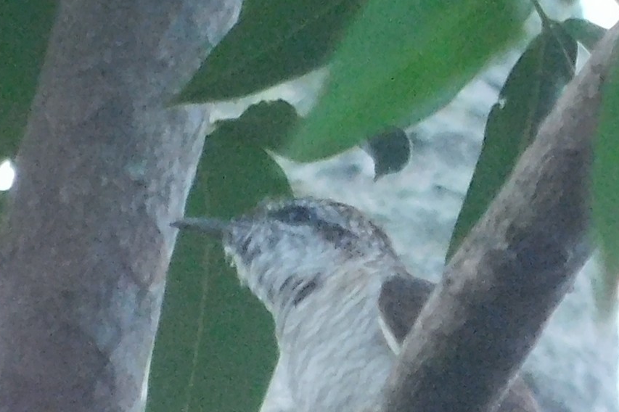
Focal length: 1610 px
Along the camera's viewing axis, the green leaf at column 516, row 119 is 44.7 centimeters out.
